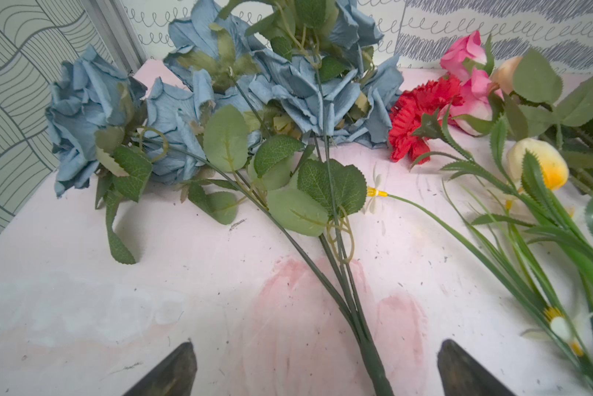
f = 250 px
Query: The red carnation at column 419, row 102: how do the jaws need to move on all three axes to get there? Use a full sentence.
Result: The three-part move needed to put the fingertips on the red carnation at column 419, row 102 is 83 mm to the right, 74 mm up and 156 mm forward.
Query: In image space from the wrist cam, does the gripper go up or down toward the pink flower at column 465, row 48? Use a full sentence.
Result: In the camera picture, the jaws need to travel toward the pink flower at column 465, row 48 by going up.
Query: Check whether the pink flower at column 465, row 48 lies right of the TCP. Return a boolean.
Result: true
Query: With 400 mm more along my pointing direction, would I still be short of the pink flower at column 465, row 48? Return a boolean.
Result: false
